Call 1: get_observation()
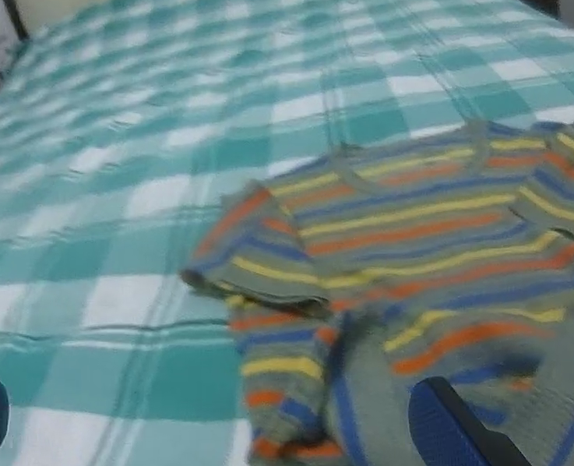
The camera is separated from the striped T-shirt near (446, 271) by 369 mm.
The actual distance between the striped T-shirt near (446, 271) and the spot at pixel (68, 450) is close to 319 mm.
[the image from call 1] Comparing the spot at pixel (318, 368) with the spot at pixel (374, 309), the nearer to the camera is the spot at pixel (318, 368).
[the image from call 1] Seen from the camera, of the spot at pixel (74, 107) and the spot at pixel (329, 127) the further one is the spot at pixel (74, 107).
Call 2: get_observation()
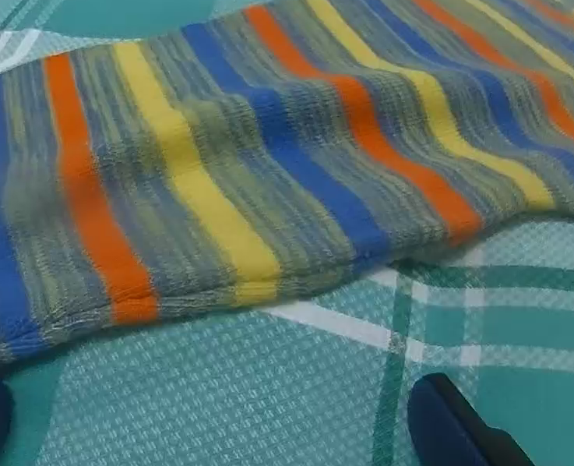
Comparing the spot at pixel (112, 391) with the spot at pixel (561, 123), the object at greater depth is the spot at pixel (561, 123).
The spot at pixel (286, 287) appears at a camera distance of 109 mm.
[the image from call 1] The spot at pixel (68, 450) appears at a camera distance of 300 mm.
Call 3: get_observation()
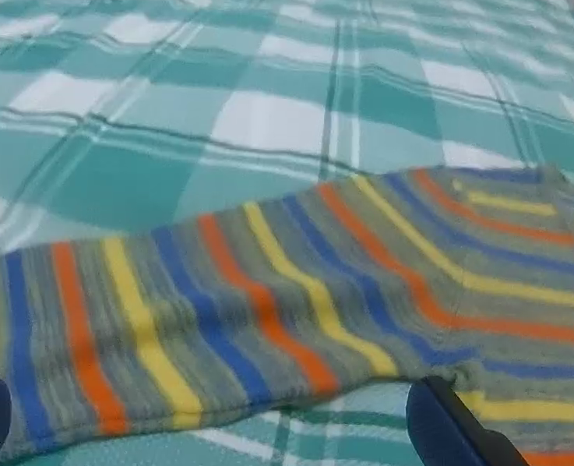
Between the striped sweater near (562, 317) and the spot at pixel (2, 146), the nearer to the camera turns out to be the striped sweater near (562, 317).
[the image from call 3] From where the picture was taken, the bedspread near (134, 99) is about 347 mm away.
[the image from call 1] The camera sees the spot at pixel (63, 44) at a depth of 1536 mm.
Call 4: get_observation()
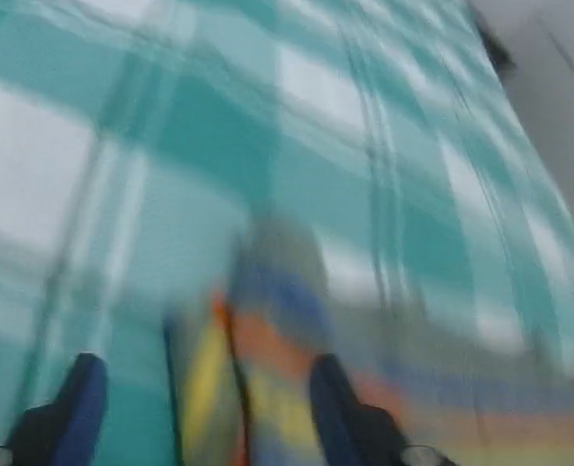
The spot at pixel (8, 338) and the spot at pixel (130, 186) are 88 mm apart.
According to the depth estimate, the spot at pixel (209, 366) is 170 mm from the camera.
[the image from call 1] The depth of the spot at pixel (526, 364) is 272 mm.
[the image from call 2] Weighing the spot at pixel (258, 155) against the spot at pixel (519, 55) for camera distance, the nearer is the spot at pixel (258, 155).
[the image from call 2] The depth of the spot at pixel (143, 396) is 91 mm.
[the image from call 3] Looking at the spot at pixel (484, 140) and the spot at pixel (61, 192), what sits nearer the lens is the spot at pixel (61, 192).
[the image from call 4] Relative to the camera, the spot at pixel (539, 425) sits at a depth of 316 mm.
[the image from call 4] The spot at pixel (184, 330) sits 181 mm from the camera.
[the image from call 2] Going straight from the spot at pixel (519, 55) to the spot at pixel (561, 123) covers 38 mm.
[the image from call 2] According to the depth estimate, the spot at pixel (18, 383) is 89 mm from the camera.
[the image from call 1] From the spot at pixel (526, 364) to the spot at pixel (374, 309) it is 124 mm.
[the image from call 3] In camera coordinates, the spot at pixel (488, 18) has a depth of 824 mm.
